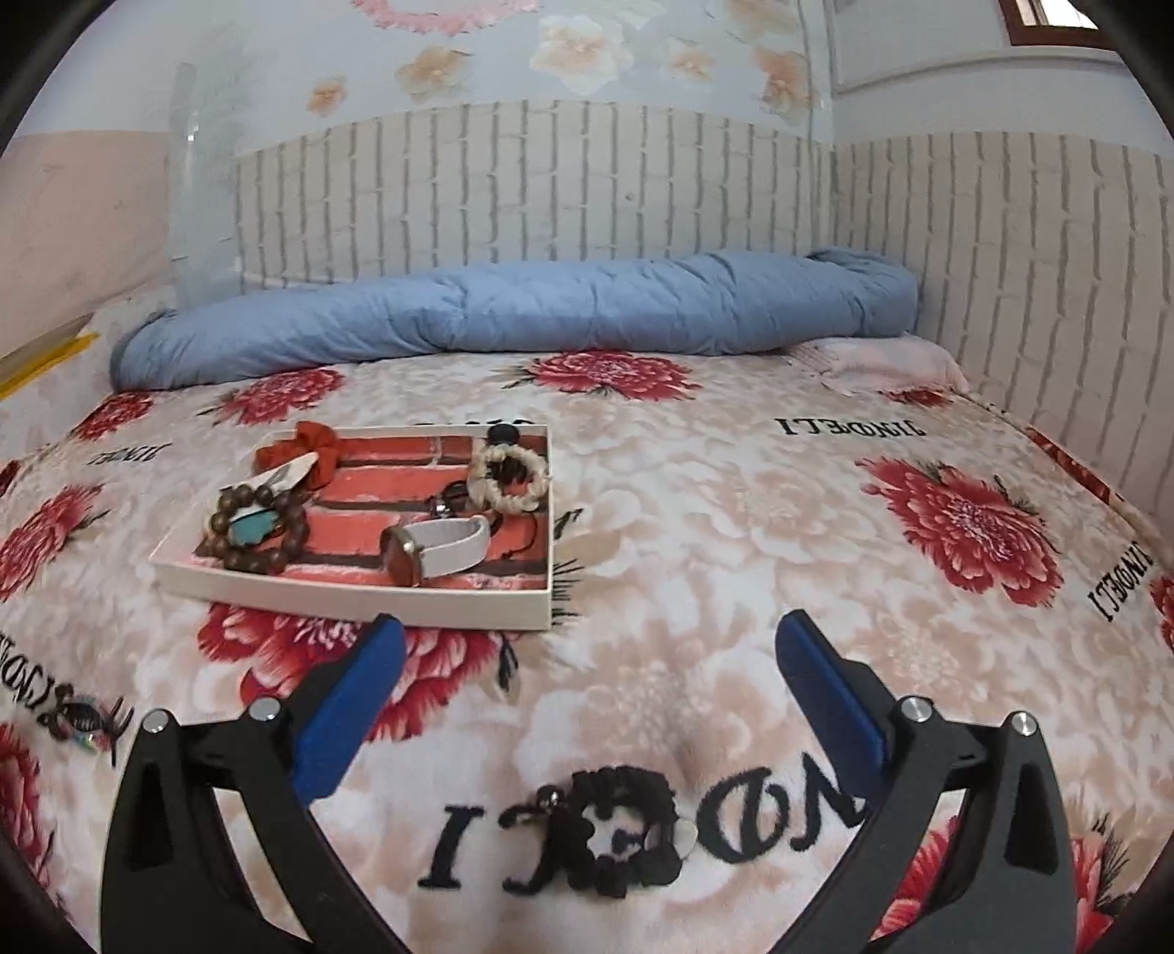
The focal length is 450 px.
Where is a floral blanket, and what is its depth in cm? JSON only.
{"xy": [723, 494], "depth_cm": 39.8}
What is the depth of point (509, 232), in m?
1.073
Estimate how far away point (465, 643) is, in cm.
26.0
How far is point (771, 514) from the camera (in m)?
0.373
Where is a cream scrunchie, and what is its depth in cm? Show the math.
Position in the image: (486, 494)
Edges: (470, 469), (548, 489)
Size in the image = sqrt((548 - 470)**2 + (489 - 469)**2) = 81 px
True size ~ 6.5 cm
Depth = focal length * true size / size in the image = 450 * 6.5 / 81 = 36.1 cm
